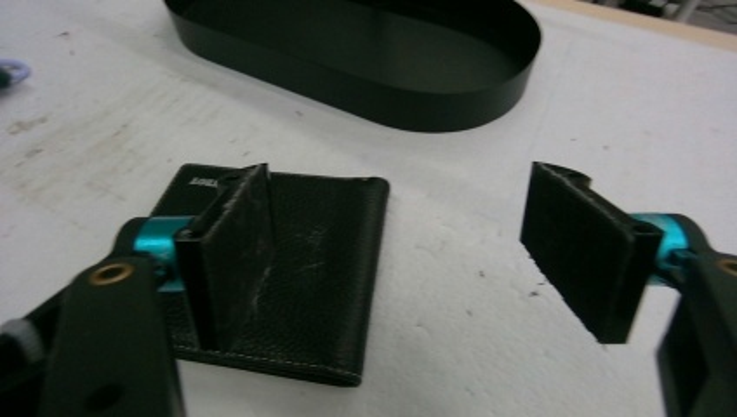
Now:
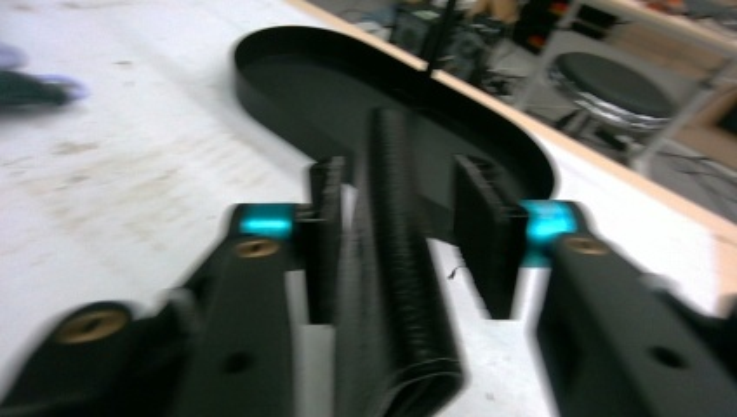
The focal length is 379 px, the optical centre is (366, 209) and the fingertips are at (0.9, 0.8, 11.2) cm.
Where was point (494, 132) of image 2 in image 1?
[468, 7]
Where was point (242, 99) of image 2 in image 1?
[185, 41]
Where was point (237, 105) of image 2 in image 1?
[183, 47]
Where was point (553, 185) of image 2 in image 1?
[538, 48]
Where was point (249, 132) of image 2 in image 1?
[199, 71]
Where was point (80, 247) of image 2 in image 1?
[44, 214]
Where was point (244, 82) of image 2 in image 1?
[185, 23]
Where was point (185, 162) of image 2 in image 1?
[136, 114]
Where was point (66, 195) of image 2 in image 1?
[24, 169]
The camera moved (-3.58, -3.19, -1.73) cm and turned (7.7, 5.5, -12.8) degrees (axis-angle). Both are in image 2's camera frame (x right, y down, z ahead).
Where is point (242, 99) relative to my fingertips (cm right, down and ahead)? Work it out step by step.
Match in image 1: (185, 41)
Lens distortion: small
With the camera's turn undone = (185, 41) rotated by (-7.7, -5.5, 12.8) degrees = (187, 54)
Shift in x = 187 − 242 = -55 px
Pixels from centre = 187 − 366 = -179 px
Depth = (focal length × move right − pixels from centre × move ahead) / shift = (379 × (-3.58) − (-179) × (-1.73)) / (-55) = (-1356.82 − 309.67) / (-55) = -1666.49 / (-55) = 30.3 cm
Right of the camera ≈ -10.1 cm
Down from the camera ≈ -8.9 cm
Offset = (right, down, depth) − fingertips = (-10.1, -8.9, 30.3) − (0.9, 0.8, 11.2) = (-11.0, -9.7, 19.1) cm
Between the fingers? no
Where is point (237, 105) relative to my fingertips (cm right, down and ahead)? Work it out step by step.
Match in image 1: (183, 47)
Lens distortion: small
With the camera's turn undone = (183, 47) rotated by (-7.7, -5.5, 12.8) degrees = (183, 59)
Shift in x = 183 − 237 = -54 px
Pixels from centre = 183 − 366 = -183 px
Depth = (focal length × move right − pixels from centre × move ahead) / shift = (379 × (-3.58) − (-183) × (-1.73)) / (-54) = (-1356.82 − 316.59) / (-54) = -1673.41 / (-54) = 31.0 cm
Right of the camera ≈ -10.7 cm
Down from the camera ≈ -8.7 cm
Offset = (right, down, depth) − fingertips = (-10.7, -8.7, 31.0) − (0.9, 0.8, 11.2) = (-11.6, -9.5, 19.8) cm
Between the fingers? no
